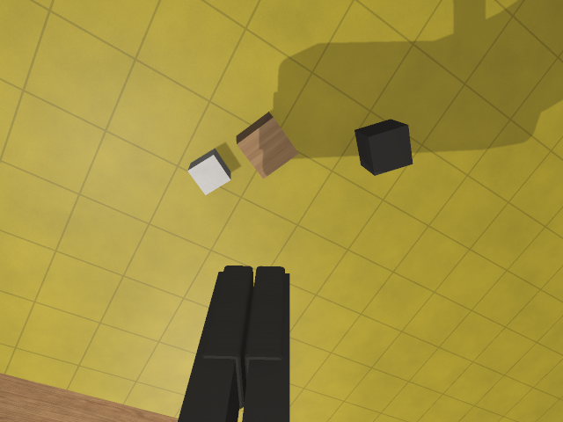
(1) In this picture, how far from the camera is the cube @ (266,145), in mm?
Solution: 223 mm
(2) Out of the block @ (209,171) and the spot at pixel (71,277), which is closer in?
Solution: the block @ (209,171)
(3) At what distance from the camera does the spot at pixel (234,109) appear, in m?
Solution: 0.240 m
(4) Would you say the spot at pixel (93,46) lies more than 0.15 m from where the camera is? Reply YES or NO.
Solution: YES
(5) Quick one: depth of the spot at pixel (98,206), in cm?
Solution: 25.3 cm
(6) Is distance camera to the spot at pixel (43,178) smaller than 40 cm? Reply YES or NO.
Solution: YES
